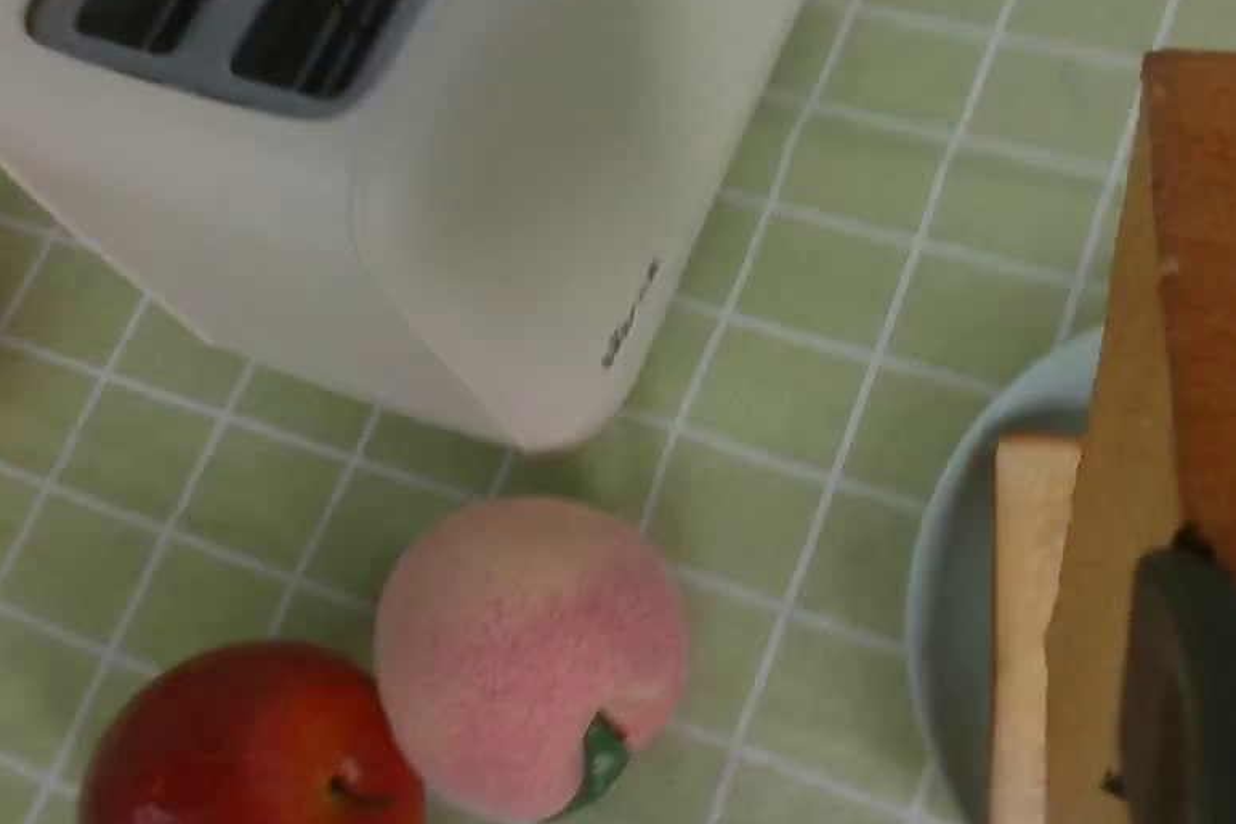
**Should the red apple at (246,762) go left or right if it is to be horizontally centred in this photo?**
right

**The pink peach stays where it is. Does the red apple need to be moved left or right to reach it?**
right

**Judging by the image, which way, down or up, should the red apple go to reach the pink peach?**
up

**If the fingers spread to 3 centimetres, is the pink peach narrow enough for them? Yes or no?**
No

